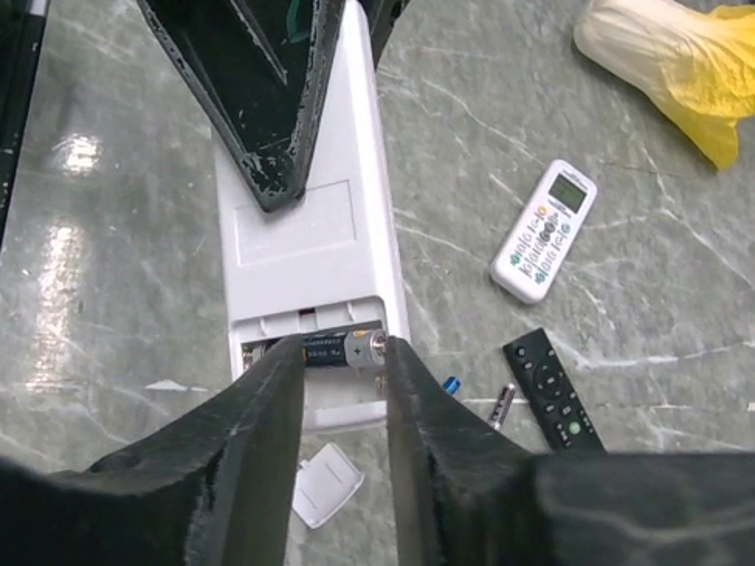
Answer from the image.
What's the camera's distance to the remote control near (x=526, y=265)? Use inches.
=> around 19.1 inches
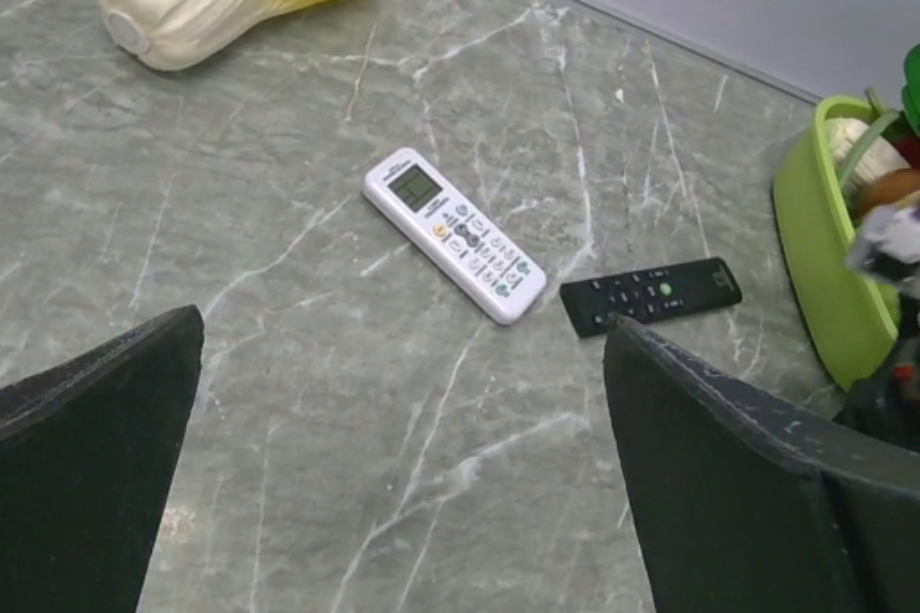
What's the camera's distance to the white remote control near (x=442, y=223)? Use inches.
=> around 17.6 inches
